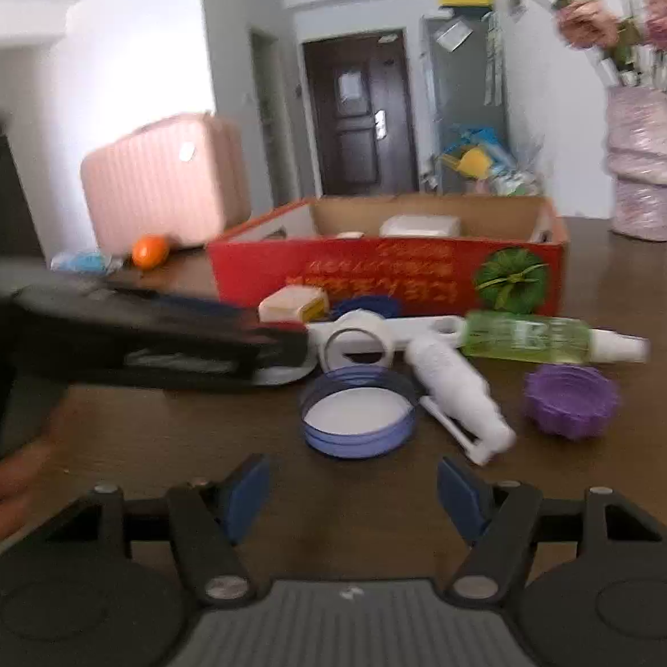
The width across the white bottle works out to 33mm.
